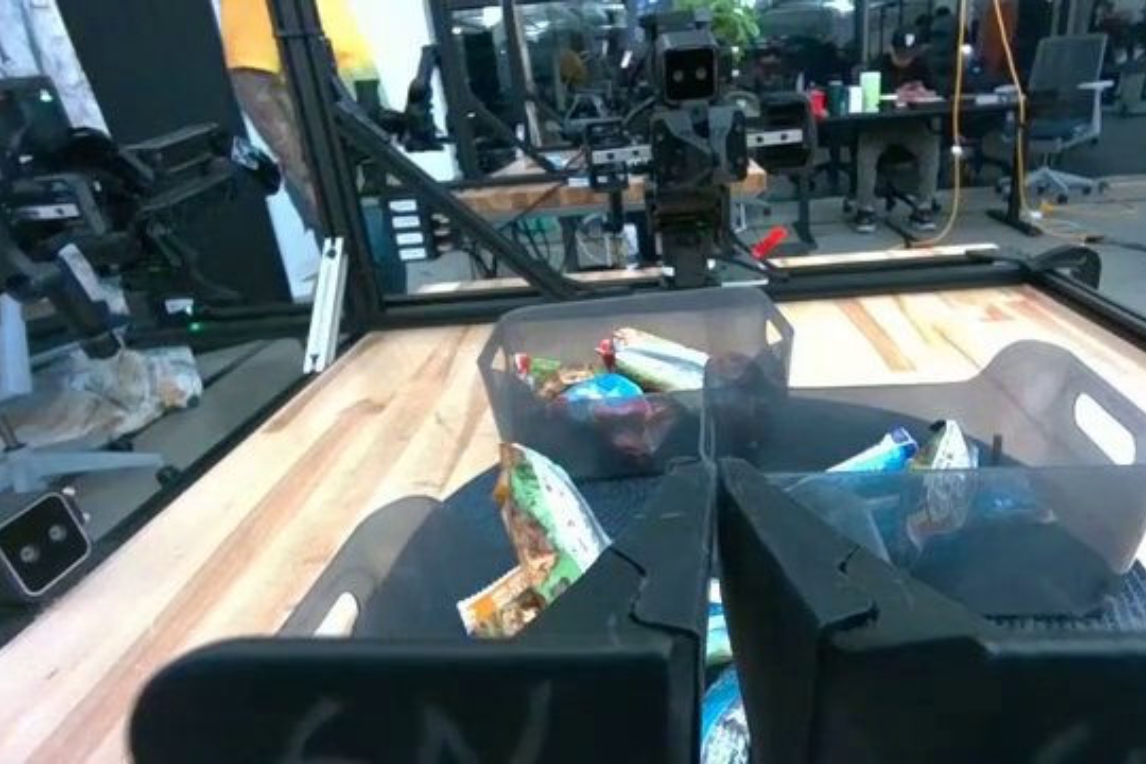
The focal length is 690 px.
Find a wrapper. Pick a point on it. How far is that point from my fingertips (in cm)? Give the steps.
Where the fingertips would meet: at (725, 495), depth ≈ 10.9 cm
Wrapper: at (561, 542), depth ≈ 26.5 cm
Ahead = object depth - fingertip depth = 26.5 - 10.9 = 15.6 cm
Right of the fingertips ≈ -4.8 cm
Down from the fingertips ≈ 4.4 cm
Distance = sqrt(ahead^2 + right^2 + down^2) = sqrt(15.6^2 + (-4.8)^2 + 4.4^2) = 16.9 cm
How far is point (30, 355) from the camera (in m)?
1.86
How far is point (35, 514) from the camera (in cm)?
36.2
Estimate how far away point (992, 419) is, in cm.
40.0
